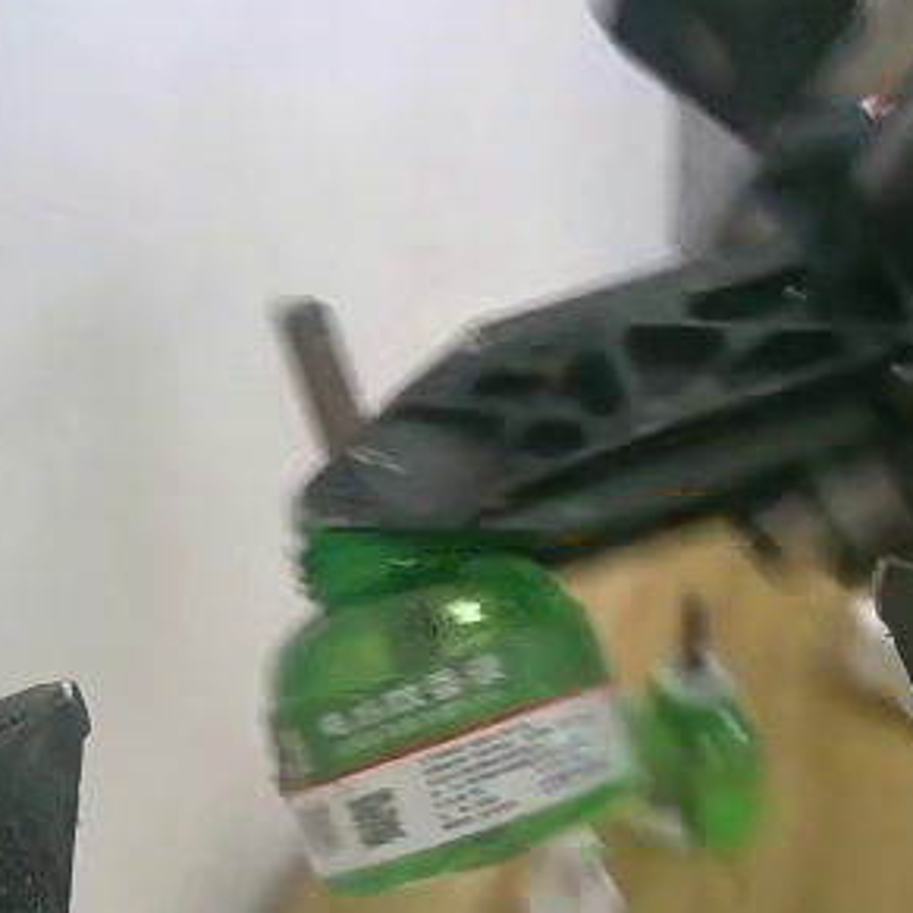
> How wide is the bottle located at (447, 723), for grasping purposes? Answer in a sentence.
The breadth of the bottle located at (447, 723) is about 4.0 cm.
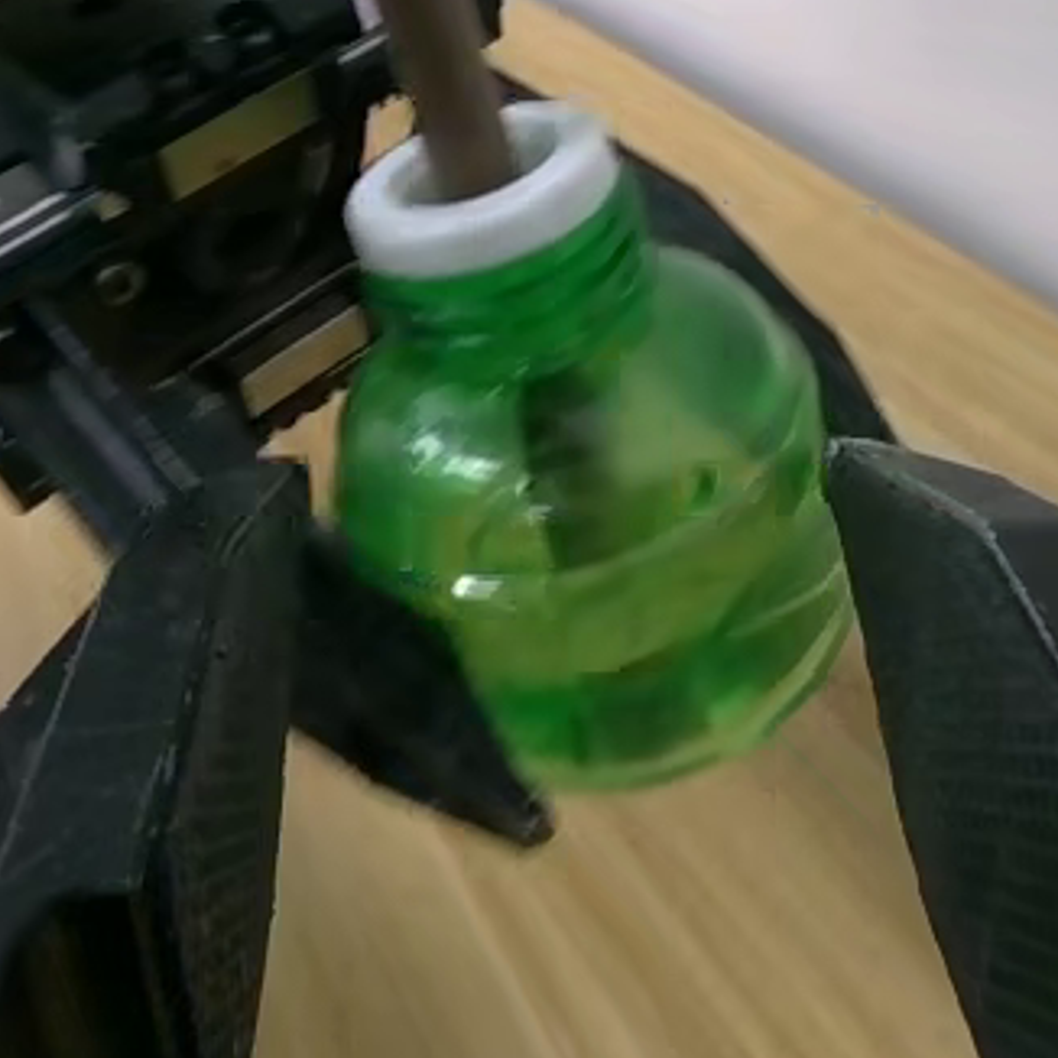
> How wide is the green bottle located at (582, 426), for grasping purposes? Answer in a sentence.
The breadth of the green bottle located at (582, 426) is about 4.1 cm.
